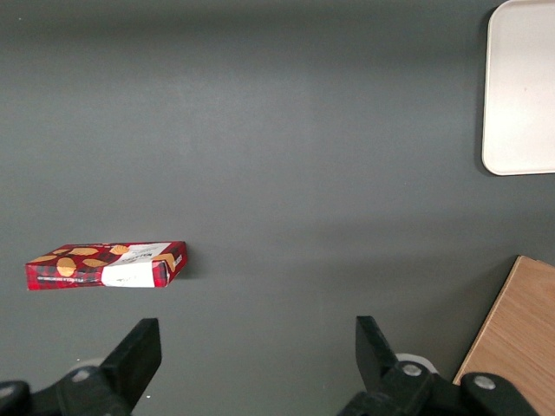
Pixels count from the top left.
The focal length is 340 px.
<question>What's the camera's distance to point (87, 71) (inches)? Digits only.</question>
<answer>21</answer>
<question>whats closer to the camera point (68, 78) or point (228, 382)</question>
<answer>point (68, 78)</answer>
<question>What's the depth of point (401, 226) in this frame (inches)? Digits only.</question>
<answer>22</answer>
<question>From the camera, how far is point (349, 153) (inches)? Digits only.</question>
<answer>22</answer>
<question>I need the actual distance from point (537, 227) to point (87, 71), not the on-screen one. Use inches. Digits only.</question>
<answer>31</answer>
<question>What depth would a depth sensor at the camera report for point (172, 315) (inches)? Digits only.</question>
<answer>23</answer>
